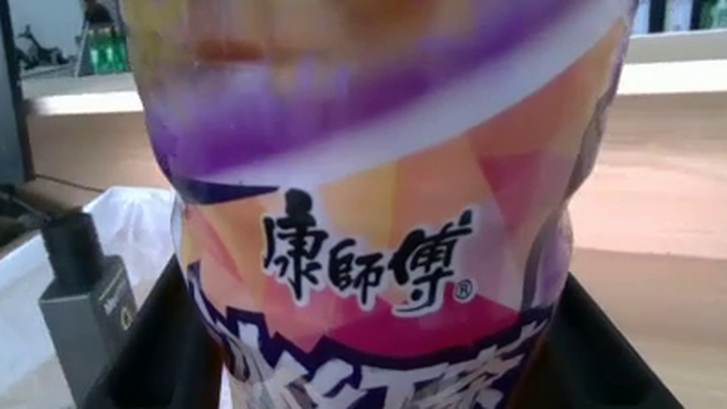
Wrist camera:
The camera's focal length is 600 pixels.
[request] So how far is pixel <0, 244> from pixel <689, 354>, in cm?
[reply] 74.0
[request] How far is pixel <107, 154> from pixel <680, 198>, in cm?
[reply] 56.6
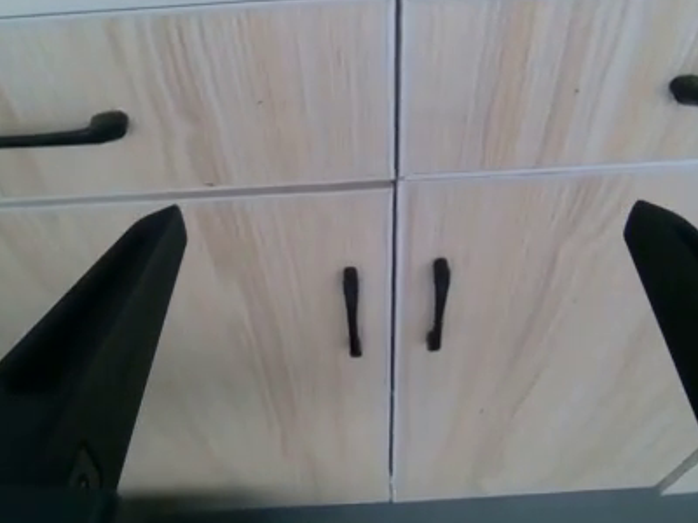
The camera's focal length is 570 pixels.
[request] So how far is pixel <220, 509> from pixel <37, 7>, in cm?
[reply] 88.9
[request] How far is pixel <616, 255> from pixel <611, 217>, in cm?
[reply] 5.1
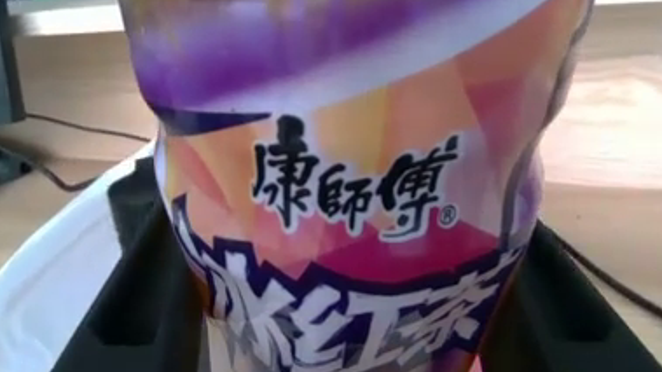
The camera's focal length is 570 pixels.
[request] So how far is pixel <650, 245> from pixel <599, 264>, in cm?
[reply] 4.4
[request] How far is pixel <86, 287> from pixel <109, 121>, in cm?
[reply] 33.7
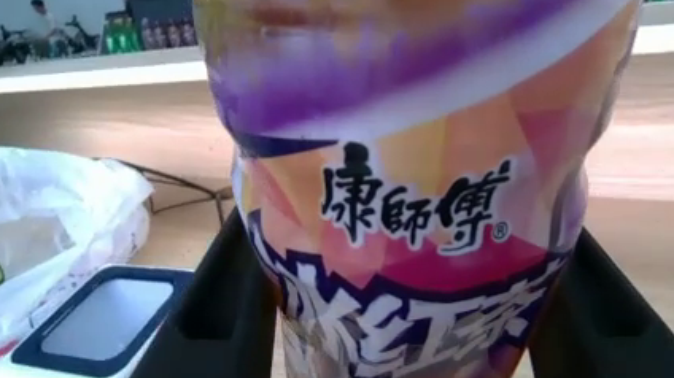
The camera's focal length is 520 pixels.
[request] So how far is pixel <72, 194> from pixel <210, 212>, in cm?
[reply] 15.2
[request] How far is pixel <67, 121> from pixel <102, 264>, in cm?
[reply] 35.6
